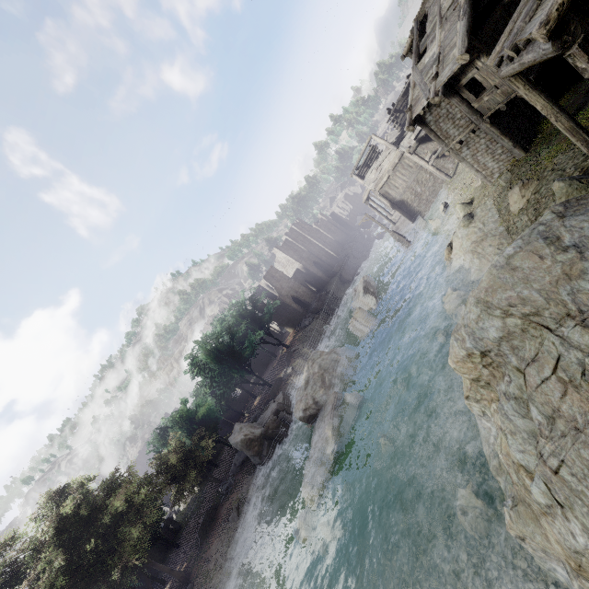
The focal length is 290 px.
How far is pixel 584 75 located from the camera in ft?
22.1

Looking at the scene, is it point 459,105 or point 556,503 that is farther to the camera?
point 459,105

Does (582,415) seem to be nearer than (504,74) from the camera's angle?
Yes

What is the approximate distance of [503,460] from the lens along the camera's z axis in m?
8.41

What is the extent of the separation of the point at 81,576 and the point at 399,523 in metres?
23.1

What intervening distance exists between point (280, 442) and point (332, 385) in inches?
362

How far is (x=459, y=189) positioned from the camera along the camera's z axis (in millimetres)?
25094

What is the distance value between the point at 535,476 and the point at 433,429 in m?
7.69

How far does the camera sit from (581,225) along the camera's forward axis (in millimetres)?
7145

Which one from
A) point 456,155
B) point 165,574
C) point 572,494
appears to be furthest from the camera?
point 165,574

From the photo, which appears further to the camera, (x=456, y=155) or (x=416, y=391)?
(x=456, y=155)

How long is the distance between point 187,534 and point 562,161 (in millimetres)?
42148

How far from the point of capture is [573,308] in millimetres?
6398

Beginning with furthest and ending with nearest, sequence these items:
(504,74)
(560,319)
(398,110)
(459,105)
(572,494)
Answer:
1. (398,110)
2. (459,105)
3. (504,74)
4. (560,319)
5. (572,494)

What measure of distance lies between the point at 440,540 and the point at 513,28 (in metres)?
17.1

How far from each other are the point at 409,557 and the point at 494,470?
4.85m

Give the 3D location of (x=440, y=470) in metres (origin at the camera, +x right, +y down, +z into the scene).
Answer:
(5.75, 6.94, 11.60)

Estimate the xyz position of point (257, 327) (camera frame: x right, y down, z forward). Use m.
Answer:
(-5.83, 5.11, 46.09)

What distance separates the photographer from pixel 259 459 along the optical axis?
2670 cm

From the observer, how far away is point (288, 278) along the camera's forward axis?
177 feet

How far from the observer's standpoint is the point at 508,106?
50.9 feet

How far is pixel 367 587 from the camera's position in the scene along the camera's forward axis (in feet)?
37.3

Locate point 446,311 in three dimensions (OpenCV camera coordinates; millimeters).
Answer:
(8663, 968, 16750)
